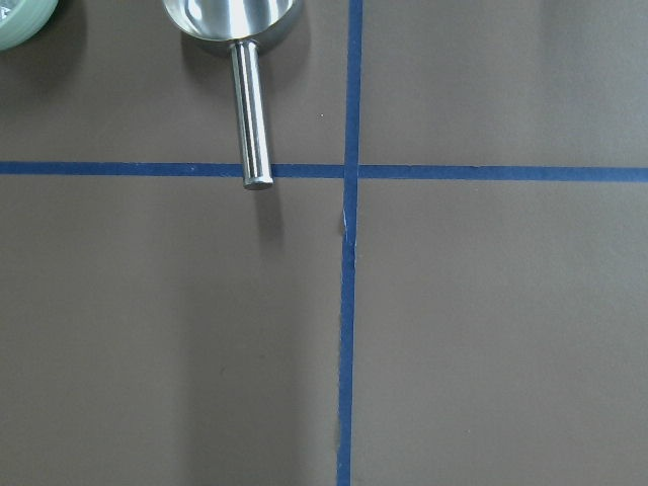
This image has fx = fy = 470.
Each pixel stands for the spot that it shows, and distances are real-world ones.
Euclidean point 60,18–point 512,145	35 cm
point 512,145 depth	34 cm
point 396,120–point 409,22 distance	7 cm
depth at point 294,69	35 cm
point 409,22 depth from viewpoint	34 cm
